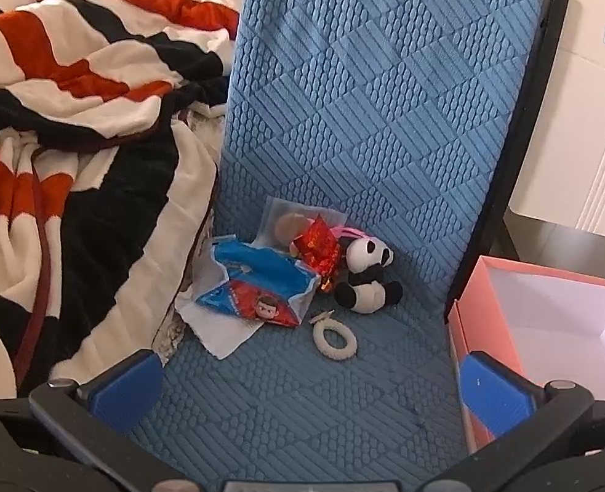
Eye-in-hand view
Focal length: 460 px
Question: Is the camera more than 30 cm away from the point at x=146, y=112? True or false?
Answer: True

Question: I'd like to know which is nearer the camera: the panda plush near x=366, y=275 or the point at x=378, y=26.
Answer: point at x=378, y=26

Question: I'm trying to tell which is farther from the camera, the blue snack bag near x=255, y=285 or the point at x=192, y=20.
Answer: point at x=192, y=20

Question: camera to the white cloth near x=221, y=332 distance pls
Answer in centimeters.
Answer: 55

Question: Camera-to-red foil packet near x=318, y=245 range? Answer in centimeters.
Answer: 61

